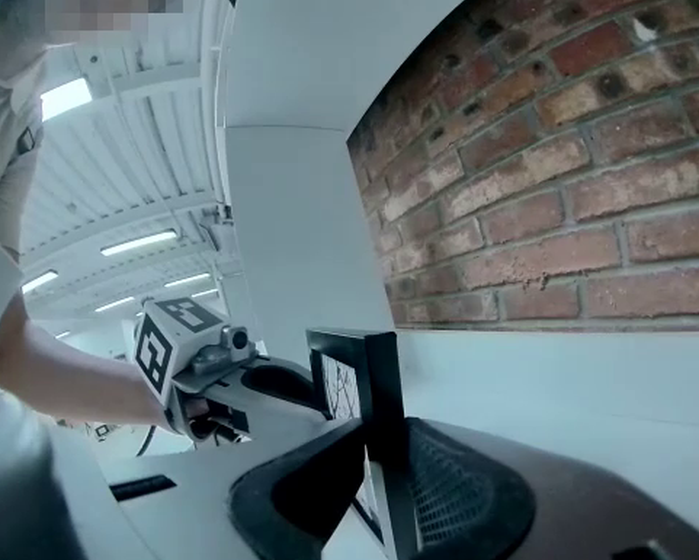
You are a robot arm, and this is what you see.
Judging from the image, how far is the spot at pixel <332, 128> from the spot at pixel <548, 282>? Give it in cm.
Approx. 47.8 cm
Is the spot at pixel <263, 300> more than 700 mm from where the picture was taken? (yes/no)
No
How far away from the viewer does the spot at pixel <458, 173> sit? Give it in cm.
Approx. 32.0 cm
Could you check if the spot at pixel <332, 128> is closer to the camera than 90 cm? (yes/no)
Yes
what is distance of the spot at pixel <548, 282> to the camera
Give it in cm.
Approx. 22.1 cm
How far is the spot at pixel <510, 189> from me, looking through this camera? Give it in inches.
Approx. 9.8 in
